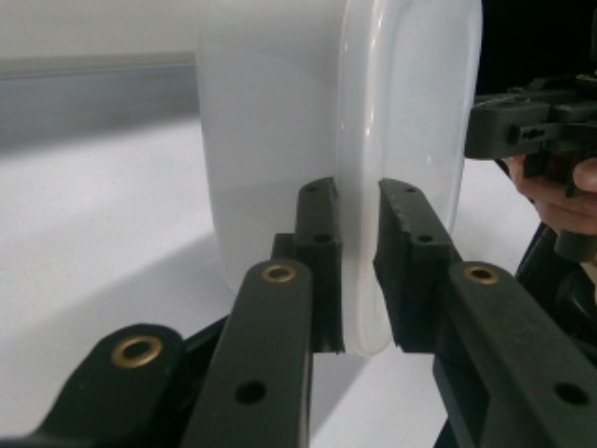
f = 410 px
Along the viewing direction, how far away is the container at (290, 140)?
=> The container at (290, 140) sits about 13.8 centimetres away.
